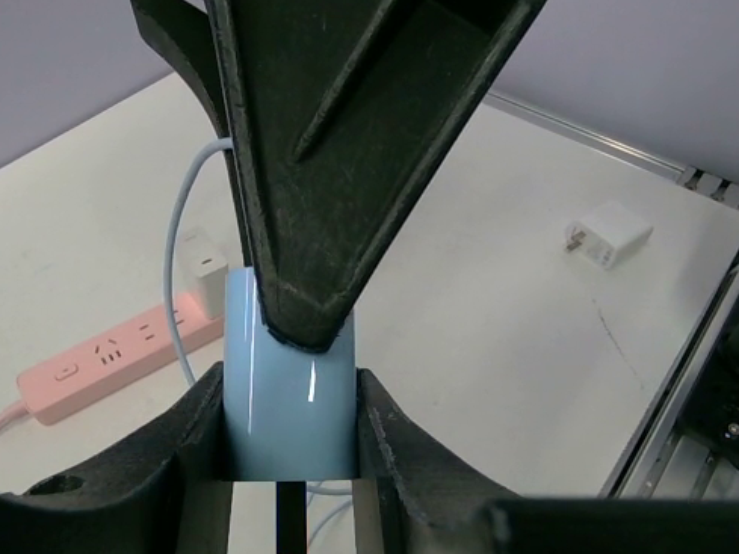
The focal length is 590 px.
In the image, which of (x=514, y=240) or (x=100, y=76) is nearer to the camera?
(x=514, y=240)

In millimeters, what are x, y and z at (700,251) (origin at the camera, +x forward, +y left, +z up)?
(621, -332, 25)

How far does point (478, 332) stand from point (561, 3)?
0.439 meters

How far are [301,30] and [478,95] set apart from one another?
36 mm

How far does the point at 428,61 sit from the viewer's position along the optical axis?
117mm

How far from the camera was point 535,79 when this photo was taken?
81.0 cm

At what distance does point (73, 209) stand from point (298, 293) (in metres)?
0.607

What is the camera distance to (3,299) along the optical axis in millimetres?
539

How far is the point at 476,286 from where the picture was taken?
576 mm

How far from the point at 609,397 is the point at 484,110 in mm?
413

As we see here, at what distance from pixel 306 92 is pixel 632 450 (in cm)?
45.3

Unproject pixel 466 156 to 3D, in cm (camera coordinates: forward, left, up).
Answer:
(70.8, -11.1, 14.0)

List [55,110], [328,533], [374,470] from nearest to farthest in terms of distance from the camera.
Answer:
[328,533], [374,470], [55,110]

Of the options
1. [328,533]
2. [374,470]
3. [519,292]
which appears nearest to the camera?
[328,533]

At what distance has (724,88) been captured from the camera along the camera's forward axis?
68.6cm

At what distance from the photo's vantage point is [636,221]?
0.599 metres

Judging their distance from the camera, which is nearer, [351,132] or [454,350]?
[351,132]

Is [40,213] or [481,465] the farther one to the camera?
[40,213]

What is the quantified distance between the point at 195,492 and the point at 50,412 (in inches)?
17.75

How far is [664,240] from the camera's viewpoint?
0.629m

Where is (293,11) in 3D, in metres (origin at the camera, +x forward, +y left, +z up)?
(0.116, 0.015, 0.052)

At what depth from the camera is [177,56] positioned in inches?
6.67

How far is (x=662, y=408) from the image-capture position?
19.69 inches
